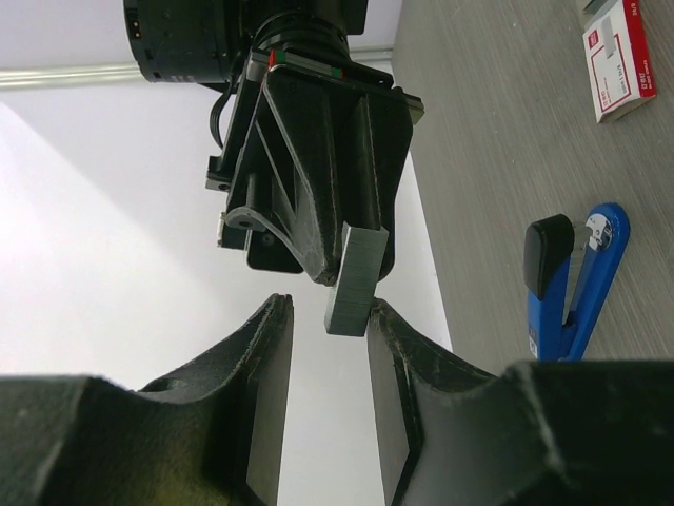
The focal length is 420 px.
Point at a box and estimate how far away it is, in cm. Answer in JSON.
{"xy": [614, 39], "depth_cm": 26.4}
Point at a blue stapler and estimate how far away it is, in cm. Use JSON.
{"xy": [562, 313], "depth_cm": 33.1}
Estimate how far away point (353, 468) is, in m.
0.659
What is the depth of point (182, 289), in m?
0.749
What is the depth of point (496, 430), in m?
0.042
